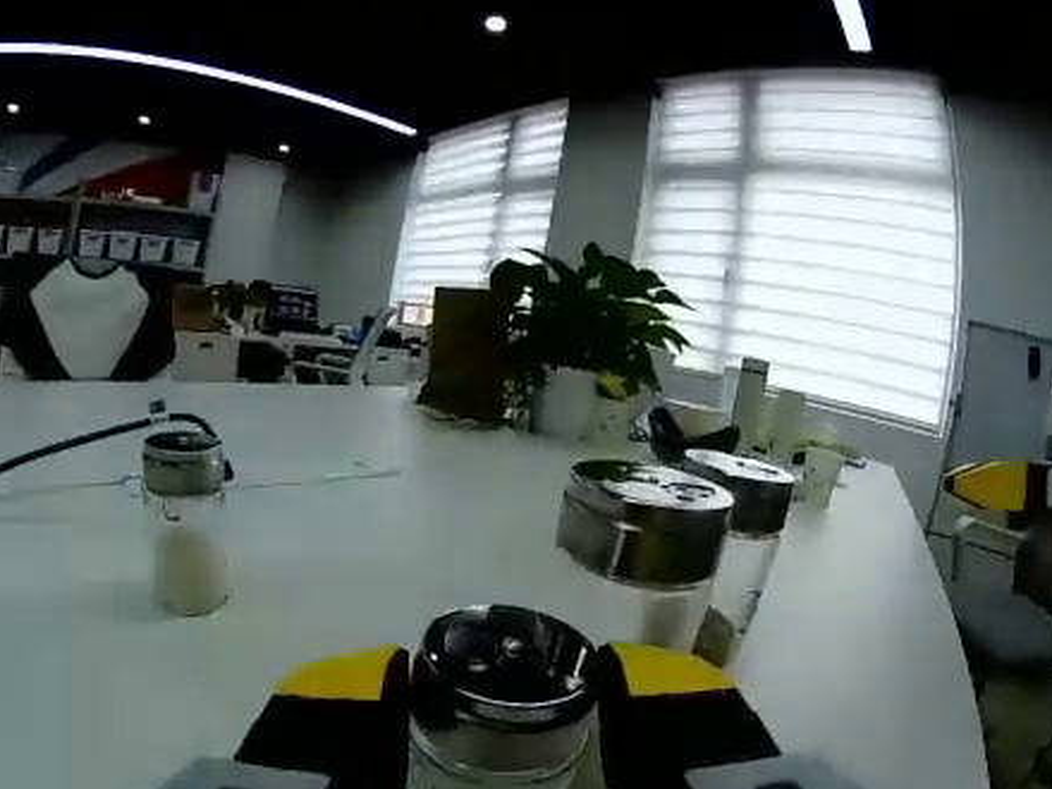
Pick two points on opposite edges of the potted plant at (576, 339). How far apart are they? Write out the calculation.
True span ≈ 29.6 cm
Edge pixels: (508, 352), (668, 323)
Span in the image = √((668 - 508)² + (352 - 323)²) = 163 px
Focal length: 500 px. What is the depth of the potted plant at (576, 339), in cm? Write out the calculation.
Distance = focal length · true span / span in the image = 500 · 29.6 / 163 = 90.8 cm
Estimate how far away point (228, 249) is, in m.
4.140
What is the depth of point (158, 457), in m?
0.193
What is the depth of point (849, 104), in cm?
168.1
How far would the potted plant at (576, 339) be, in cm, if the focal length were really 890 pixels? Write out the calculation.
Distance = focal length · true span / span in the image = 890 · 29.6 / 163 = 161.6 cm
